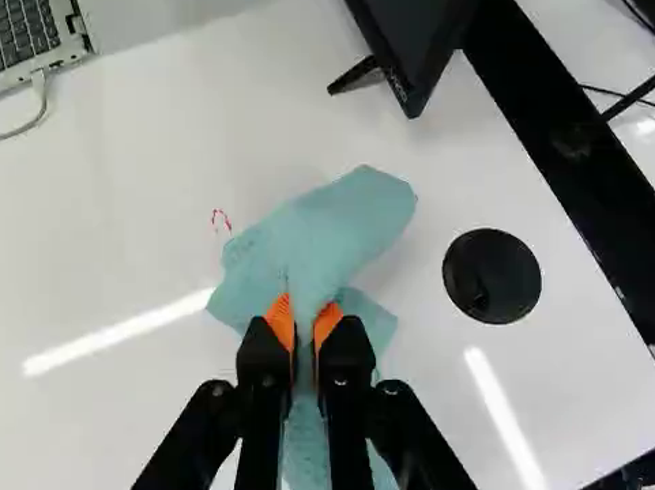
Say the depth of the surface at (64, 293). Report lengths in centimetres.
28.8 cm
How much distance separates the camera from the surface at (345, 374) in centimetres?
12.8 cm
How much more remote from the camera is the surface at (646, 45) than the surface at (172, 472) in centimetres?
28.6 cm
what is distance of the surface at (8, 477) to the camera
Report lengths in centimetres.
24.8 cm
